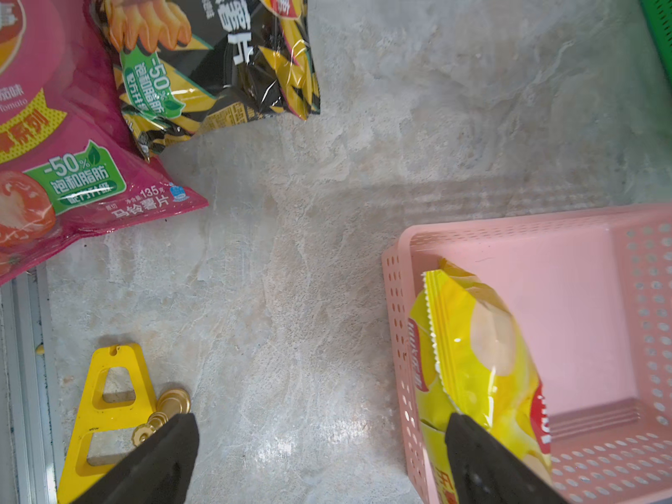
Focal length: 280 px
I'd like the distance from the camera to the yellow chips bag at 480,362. It's about 6 in away.
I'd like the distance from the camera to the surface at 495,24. It's about 15 in away.
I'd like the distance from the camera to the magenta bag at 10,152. It's about 8 in away.
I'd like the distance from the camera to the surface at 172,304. It's about 11 in away.
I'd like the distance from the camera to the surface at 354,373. It's about 12 in away.
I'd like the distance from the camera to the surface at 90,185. It's about 8 in away.
